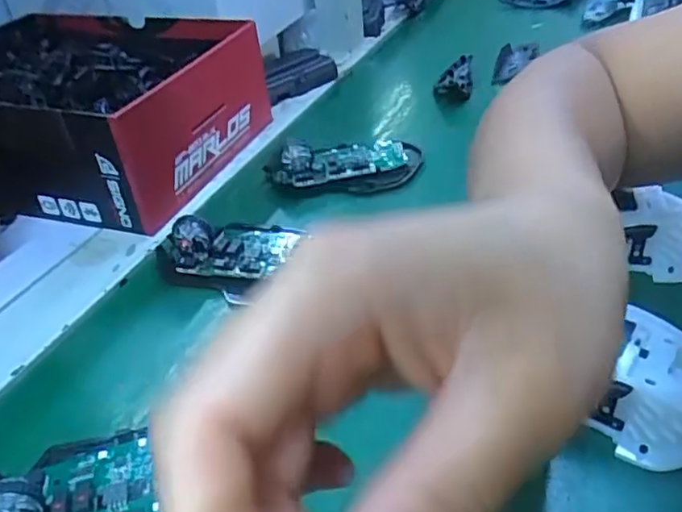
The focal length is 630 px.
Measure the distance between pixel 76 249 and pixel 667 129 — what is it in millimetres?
372

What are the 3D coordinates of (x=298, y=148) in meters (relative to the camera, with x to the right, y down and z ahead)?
(-0.031, -0.079, 0.461)

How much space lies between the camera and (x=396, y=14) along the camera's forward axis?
76.9 cm

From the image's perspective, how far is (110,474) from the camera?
0.279 m

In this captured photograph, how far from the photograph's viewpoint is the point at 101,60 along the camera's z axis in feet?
1.785

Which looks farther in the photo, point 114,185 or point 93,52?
point 93,52

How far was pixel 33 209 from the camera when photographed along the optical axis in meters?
0.467

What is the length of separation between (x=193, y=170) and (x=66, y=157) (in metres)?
0.086

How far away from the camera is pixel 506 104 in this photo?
1.030 feet

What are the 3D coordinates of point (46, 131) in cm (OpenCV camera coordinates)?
(-19.3, -8.2, 41.8)

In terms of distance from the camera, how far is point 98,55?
54.7cm

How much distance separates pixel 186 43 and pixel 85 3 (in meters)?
0.103

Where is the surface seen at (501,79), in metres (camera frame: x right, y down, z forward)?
(0.150, -0.165, 0.578)

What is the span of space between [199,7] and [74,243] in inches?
9.35

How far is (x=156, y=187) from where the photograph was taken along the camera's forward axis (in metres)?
0.433

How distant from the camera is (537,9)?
730 millimetres

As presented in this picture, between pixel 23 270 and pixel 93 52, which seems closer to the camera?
pixel 23 270

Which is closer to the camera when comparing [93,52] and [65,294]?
[65,294]

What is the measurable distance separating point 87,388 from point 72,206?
5.64 inches

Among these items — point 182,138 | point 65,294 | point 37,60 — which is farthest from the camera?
point 37,60

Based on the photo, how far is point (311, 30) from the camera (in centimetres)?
66.9

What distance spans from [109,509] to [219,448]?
0.625ft

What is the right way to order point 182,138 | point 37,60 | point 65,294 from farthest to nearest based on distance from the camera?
point 37,60, point 182,138, point 65,294
